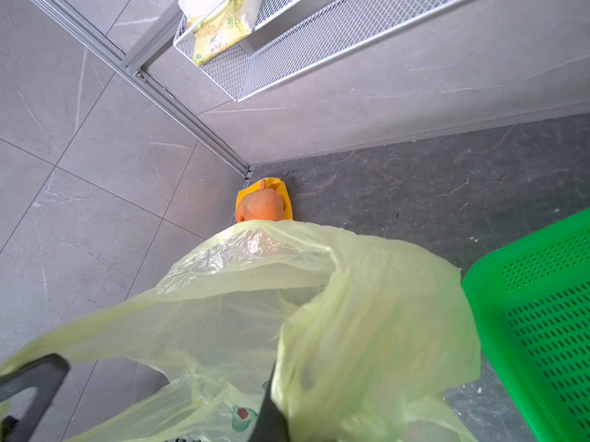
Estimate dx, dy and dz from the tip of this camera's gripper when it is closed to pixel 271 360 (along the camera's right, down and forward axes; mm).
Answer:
(-20, 54, 104)

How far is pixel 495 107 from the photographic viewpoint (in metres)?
0.449

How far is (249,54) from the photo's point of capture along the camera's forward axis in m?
0.492

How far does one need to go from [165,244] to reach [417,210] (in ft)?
2.187

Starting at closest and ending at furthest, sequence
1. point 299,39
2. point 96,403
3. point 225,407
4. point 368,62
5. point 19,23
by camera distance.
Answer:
point 225,407, point 299,39, point 368,62, point 19,23, point 96,403

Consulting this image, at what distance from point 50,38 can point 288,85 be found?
51.6 centimetres

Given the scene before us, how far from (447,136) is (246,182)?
62.2cm

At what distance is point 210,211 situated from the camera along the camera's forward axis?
2.736 ft

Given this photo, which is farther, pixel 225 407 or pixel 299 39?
pixel 299 39

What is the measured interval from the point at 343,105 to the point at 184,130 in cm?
49.4

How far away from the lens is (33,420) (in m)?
0.154

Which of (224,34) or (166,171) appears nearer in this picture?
(224,34)

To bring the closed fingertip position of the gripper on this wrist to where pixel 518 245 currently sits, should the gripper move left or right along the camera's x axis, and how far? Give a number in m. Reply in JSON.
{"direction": "right", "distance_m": 0.265}

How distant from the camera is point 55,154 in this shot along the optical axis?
0.539 m

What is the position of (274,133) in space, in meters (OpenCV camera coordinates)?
(-0.060, -0.234, 0.714)

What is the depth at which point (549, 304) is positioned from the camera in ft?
1.060

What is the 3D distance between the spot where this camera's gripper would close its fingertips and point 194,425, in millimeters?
158

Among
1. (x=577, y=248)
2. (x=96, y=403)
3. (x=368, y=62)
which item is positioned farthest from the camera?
(x=96, y=403)

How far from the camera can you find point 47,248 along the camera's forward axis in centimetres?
53.0

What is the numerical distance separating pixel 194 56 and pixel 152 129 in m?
0.400

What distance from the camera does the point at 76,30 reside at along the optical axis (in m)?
0.550

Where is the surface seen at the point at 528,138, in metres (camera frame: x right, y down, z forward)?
(0.395, -0.130, 0.417)

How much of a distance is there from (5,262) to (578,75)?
3.389ft

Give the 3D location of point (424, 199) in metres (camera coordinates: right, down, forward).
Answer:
(0.251, -0.039, 0.479)

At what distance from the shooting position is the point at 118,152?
62.9 centimetres

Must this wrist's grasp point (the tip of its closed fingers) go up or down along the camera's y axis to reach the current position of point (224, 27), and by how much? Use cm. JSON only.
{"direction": "up", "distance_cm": 28.9}

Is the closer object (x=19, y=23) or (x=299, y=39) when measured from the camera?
(x=299, y=39)
